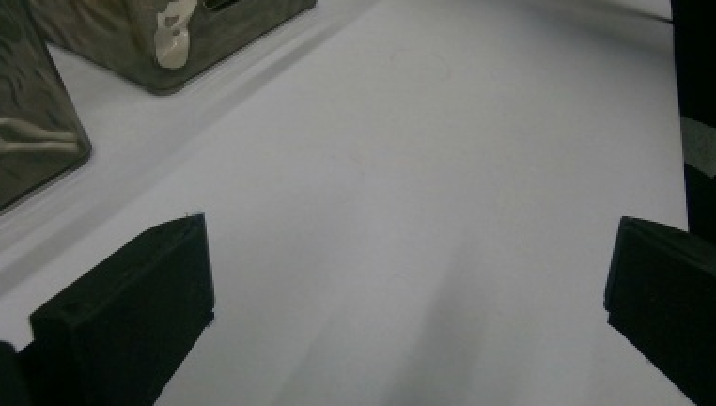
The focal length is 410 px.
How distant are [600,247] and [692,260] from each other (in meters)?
0.137

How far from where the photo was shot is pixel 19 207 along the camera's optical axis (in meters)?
0.161

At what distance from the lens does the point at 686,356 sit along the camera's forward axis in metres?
0.065

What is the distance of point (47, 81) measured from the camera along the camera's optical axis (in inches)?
5.98

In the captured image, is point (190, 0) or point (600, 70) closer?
point (190, 0)

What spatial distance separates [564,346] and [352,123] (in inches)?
5.67

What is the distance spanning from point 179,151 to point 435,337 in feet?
0.456

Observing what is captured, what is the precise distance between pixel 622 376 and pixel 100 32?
0.889ft

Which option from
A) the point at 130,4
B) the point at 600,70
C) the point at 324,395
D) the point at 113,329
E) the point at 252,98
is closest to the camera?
the point at 113,329

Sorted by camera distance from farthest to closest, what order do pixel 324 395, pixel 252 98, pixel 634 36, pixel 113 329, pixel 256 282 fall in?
pixel 634 36
pixel 252 98
pixel 256 282
pixel 324 395
pixel 113 329

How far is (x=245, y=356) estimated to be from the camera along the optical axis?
0.446 feet

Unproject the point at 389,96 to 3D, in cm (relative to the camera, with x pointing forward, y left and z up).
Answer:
(23.9, -1.9, 6.2)

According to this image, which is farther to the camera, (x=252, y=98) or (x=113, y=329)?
(x=252, y=98)

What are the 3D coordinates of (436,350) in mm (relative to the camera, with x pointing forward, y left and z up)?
(145, -28, -53)

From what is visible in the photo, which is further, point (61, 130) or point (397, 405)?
point (61, 130)

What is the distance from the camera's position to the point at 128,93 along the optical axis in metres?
0.212

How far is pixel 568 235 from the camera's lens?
188 millimetres

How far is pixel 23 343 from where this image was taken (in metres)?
0.130

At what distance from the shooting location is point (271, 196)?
0.591 feet

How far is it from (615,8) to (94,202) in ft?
1.463

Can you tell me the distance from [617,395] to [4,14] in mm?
241

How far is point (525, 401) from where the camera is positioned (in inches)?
5.39

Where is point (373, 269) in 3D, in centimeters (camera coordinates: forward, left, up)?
(16.3, -0.6, -2.7)
